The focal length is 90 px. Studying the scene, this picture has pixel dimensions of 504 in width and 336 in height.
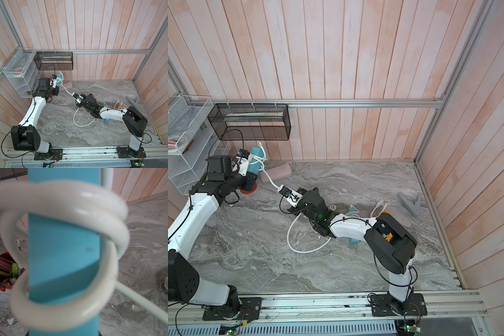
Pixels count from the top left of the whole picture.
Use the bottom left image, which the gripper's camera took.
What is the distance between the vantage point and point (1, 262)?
0.184 m

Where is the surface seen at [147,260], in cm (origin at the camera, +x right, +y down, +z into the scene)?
(22.3, 3.0, 40.2)

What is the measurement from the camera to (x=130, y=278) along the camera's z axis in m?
0.363

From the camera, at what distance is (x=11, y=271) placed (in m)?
0.203

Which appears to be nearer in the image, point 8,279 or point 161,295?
point 8,279

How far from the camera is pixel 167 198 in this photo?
0.573 meters

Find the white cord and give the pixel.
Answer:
(61, 204)

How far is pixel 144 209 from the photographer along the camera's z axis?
0.521 m

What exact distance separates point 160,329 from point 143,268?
0.546ft

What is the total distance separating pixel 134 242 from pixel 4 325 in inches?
21.03

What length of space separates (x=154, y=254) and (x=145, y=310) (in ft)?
0.640

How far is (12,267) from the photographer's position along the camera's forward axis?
0.206 metres

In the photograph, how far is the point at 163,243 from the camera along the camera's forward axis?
444 mm

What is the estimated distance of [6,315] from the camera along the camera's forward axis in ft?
0.811

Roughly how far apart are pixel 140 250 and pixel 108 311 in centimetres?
24.8

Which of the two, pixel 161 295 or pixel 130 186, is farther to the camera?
pixel 130 186

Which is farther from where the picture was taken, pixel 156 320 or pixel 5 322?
pixel 156 320

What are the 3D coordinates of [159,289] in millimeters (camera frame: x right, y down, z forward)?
(234, 112, 362)
